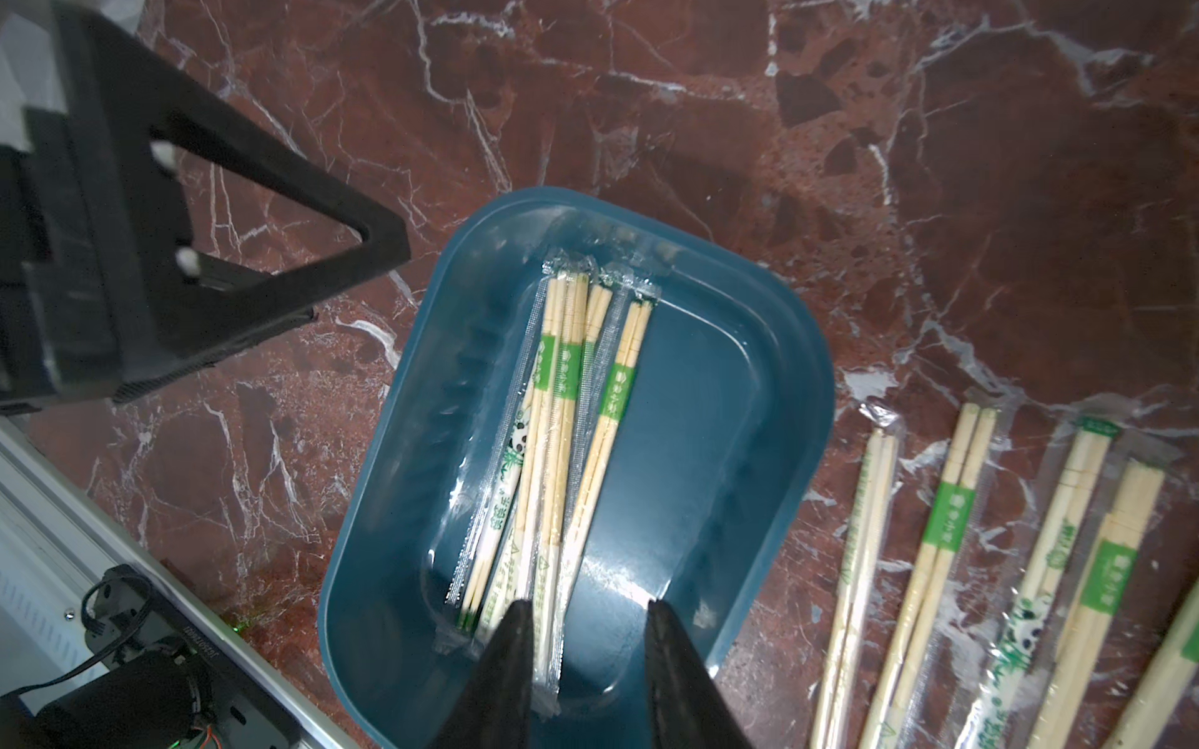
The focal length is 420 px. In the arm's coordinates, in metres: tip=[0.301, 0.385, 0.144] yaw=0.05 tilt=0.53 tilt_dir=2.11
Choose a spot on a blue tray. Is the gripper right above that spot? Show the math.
Blue tray: pixel (726, 422)
Going straight down, the gripper lands at: (656, 480)
Gap right in the picture ≈ 0.036 m
Gap up in the picture ≈ 0.029 m
Picture right, in the arm's axes = (cos(yaw), sin(yaw)) = (cos(0.05), sin(0.05)) = (0.999, 0.050)
Picture up, in the arm's axes = (-sin(yaw), cos(yaw)) = (-0.050, 0.999)
Move = gap right * picture right + gap up * picture up = 0.036 * (0.999, 0.050) + 0.029 * (-0.050, 0.999) = (0.035, 0.031) m
Target = tip + move = (0.301, 0.385) + (0.035, 0.031) = (0.336, 0.416) m
Distance to move = sqrt(0.035^2 + 0.031^2) = 0.047 m
Lined up (within 0.02 m)? 0.047 >= 0.02, so no
